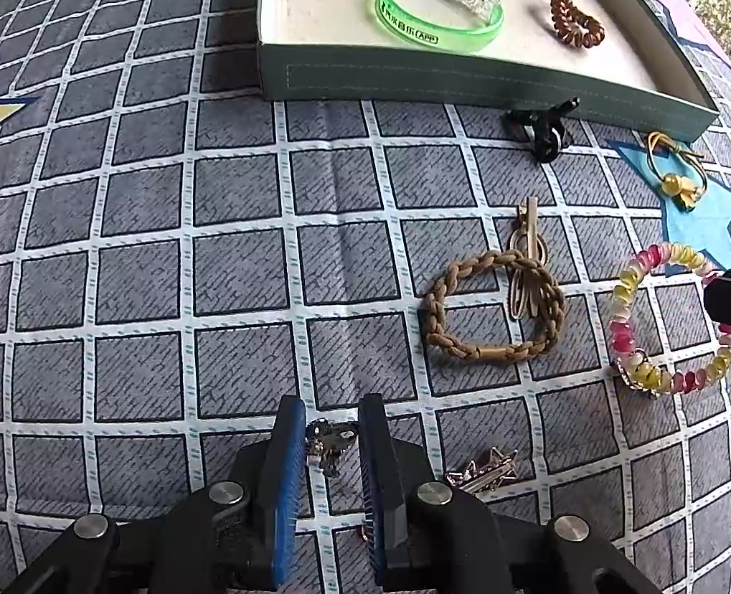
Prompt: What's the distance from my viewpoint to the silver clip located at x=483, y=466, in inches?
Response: About 6.0 inches.

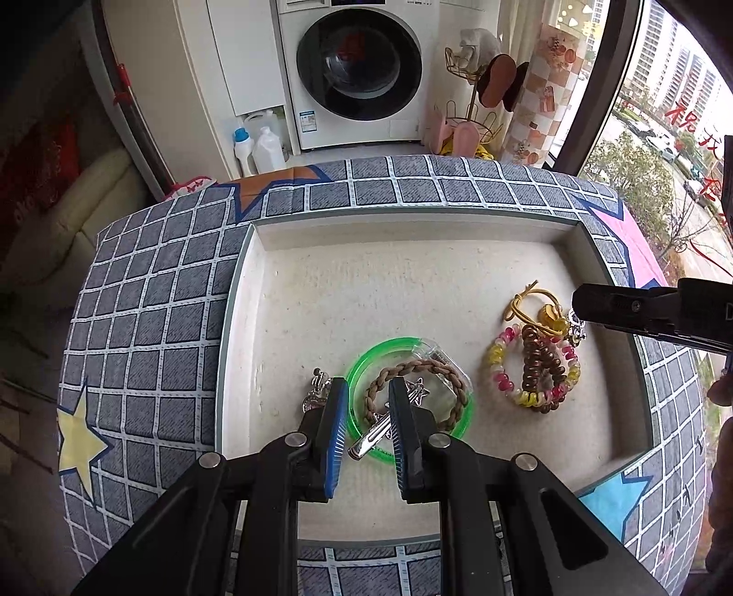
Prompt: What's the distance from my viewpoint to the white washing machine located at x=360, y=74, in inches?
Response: About 30.4 inches.

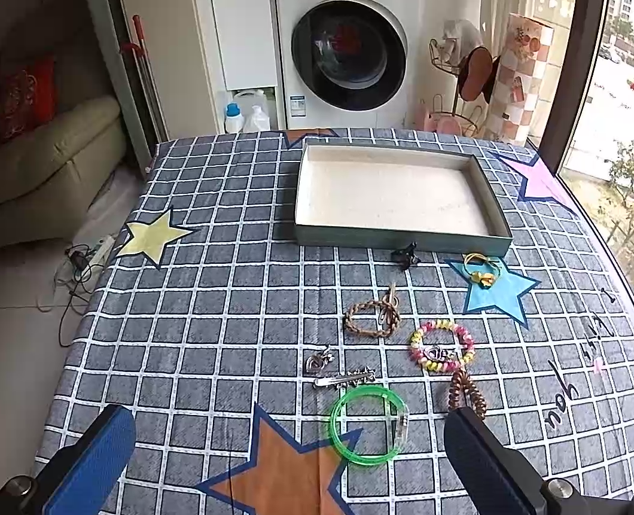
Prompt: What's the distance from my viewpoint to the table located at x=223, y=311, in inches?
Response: About 16.1 inches.

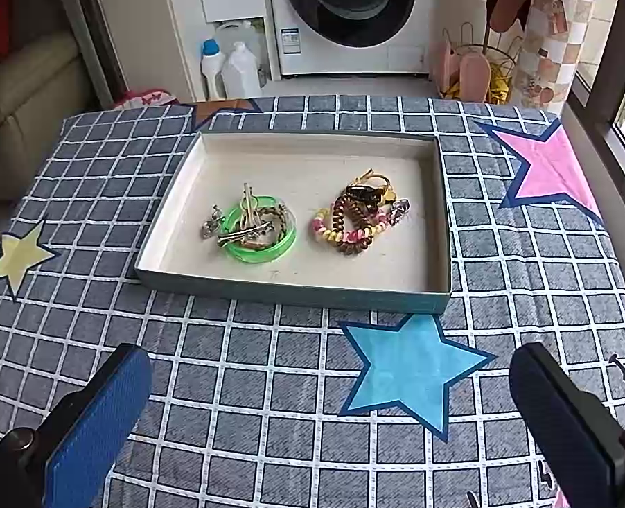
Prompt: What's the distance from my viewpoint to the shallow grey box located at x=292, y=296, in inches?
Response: About 14.7 inches.

